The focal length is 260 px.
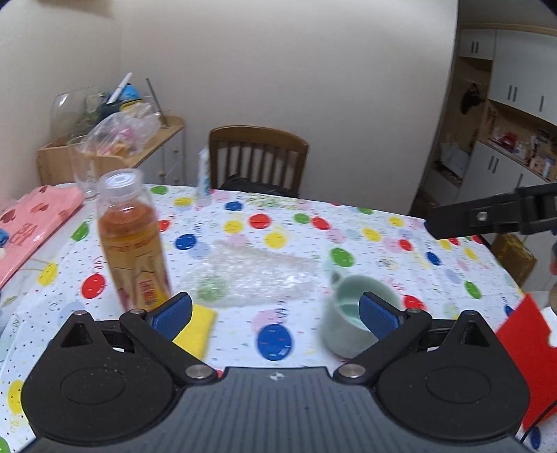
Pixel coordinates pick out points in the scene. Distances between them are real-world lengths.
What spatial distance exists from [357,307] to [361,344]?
3.01 inches

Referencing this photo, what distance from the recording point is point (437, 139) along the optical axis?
2490 millimetres

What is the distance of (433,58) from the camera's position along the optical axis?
0.911m

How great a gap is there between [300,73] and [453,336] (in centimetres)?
116.6

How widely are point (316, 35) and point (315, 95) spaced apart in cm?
28.9

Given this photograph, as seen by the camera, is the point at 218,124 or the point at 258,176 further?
the point at 258,176

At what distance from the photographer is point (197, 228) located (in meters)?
0.463

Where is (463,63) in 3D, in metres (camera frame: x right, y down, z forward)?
(2.161, -1.945, 1.930)

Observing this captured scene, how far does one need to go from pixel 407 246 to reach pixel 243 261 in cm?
34.6

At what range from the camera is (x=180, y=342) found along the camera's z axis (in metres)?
0.254

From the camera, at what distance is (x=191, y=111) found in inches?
40.93

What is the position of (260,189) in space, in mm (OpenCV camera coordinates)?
(-66, -187, 1127)

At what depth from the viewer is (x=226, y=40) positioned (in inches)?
34.38

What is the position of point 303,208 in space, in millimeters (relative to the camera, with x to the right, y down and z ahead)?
(61, -54, 575)

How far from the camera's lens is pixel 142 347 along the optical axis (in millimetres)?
67

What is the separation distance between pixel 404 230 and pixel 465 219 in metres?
0.492

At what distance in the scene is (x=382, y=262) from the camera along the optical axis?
0.453 metres

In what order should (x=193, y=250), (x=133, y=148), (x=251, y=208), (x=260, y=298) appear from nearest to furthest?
(x=260, y=298)
(x=193, y=250)
(x=251, y=208)
(x=133, y=148)

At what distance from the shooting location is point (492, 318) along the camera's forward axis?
34.6 cm

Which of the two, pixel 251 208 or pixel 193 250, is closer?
pixel 193 250

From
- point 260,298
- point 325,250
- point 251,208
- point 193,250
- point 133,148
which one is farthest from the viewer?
point 133,148

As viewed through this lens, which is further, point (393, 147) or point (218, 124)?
point (393, 147)

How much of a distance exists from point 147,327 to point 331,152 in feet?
4.044
